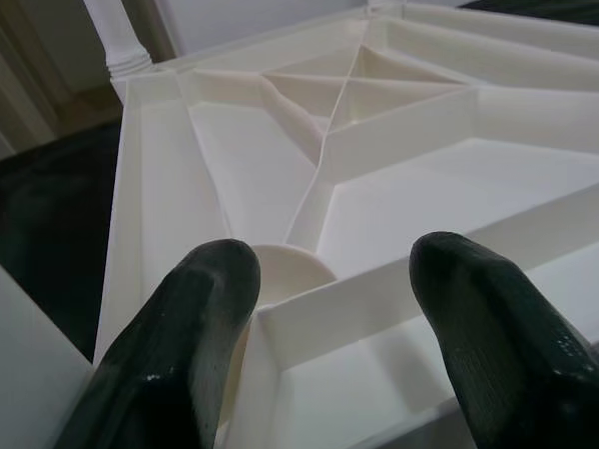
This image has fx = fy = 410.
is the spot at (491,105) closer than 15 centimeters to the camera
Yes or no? No.
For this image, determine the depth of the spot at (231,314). 8.4 centimeters.
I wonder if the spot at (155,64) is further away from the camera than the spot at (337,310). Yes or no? Yes.
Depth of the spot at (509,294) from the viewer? 6.6 centimeters.
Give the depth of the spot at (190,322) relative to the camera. 6.3 centimeters.
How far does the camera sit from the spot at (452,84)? 24.4 centimeters.
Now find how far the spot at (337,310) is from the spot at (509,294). 6.7 centimeters.
